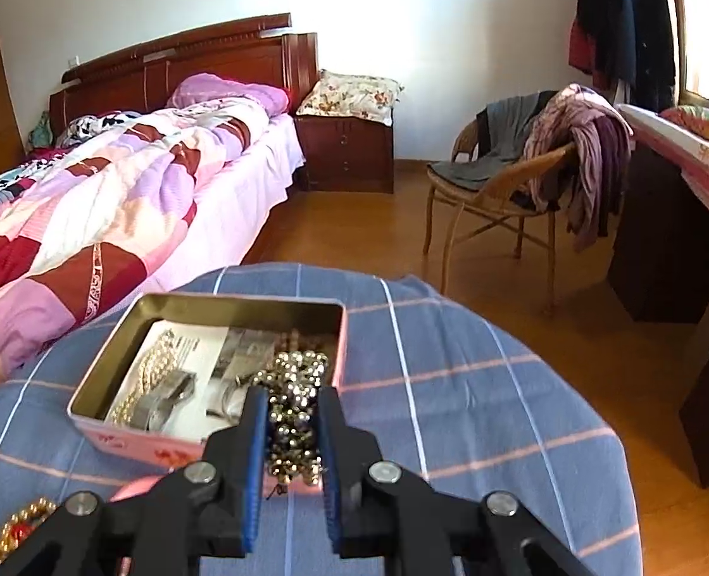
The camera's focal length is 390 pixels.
Find the depth of the spot at pixel x=434, y=140. Report lengths in metres.
2.31 metres
distance camera the spot at pixel x=202, y=474
Report lengths in metres.
0.07 metres
Tell me: the spot at pixel x=250, y=192 or the spot at pixel x=428, y=11, which is nearer the camera?
The spot at pixel x=250, y=192
Find the distance between the spot at pixel x=351, y=25 and the camera. Report lengths in metres.
1.92 metres
What's the depth to the spot at pixel x=175, y=19 (metres)?
1.88 metres
Tell me how far into the scene the spot at pixel x=209, y=302 sits, measured from the camera. Report lengths in metres.
0.33 metres
What's the 3D distance the spot at pixel x=434, y=140 to the spot at pixel x=175, y=19 (metres)?
1.86 metres
